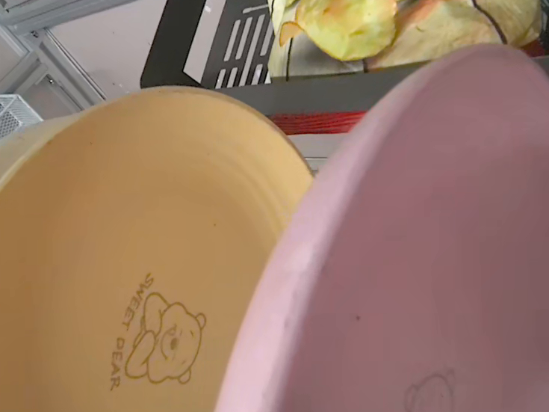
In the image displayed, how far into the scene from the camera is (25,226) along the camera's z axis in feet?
0.538

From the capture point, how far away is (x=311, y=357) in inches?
3.49

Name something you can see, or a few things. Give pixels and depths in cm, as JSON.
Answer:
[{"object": "yellow plate", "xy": [89, 322], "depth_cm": 19.7}]

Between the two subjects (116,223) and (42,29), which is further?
(42,29)

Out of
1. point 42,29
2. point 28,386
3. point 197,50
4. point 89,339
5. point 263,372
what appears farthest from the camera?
point 42,29

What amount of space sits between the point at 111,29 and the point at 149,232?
1.661ft

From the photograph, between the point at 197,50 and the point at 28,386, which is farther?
the point at 197,50

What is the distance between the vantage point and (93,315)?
0.199 metres

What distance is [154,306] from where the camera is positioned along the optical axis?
219mm

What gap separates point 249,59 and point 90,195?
24.5cm

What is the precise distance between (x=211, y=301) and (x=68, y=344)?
6.8 cm

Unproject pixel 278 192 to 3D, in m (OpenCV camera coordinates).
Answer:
(0.002, -0.007, 0.248)

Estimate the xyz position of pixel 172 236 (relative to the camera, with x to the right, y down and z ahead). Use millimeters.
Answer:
(-45, 12, 222)

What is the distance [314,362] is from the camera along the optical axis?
0.093 m

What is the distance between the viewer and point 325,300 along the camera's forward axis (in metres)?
0.087

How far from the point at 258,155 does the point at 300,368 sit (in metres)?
0.164

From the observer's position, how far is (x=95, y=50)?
0.692m

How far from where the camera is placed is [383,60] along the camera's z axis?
0.257 meters
